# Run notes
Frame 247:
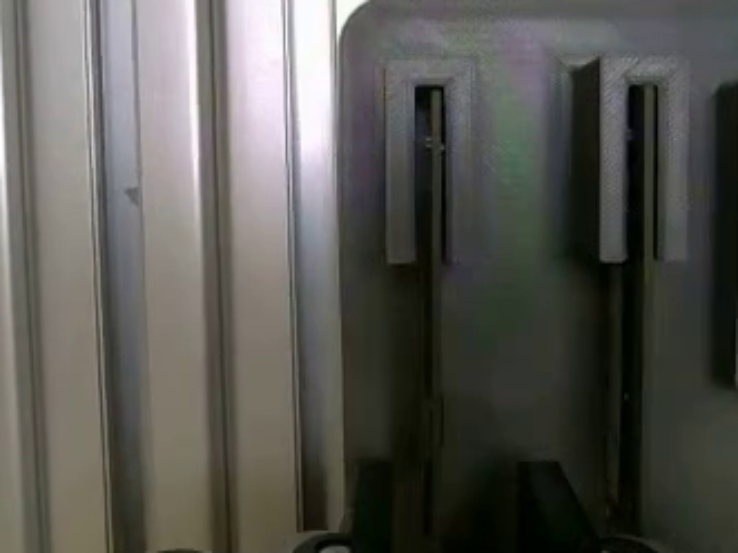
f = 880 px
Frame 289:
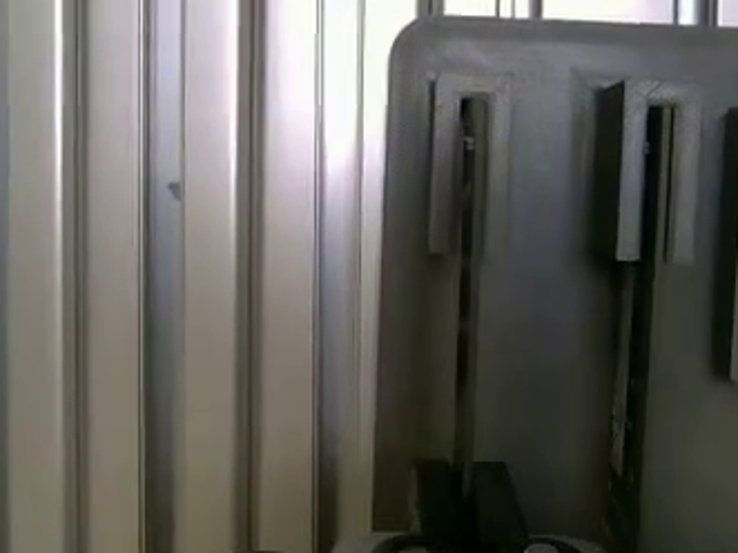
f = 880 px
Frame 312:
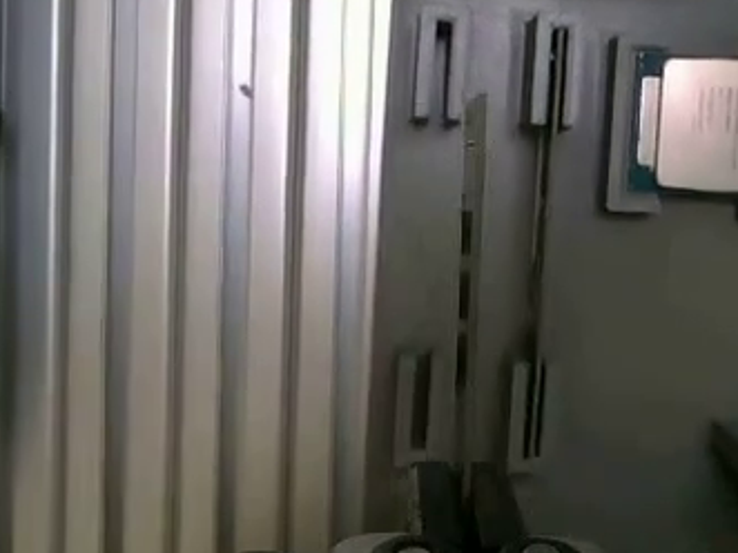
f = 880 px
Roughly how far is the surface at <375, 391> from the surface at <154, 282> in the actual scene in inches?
3.4in
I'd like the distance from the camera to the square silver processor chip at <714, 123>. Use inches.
10.7in
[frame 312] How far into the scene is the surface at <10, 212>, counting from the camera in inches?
12.0in
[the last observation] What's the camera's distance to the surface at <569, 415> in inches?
11.7in
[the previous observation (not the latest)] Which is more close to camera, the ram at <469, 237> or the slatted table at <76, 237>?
the ram
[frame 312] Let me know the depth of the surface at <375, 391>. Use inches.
11.8in
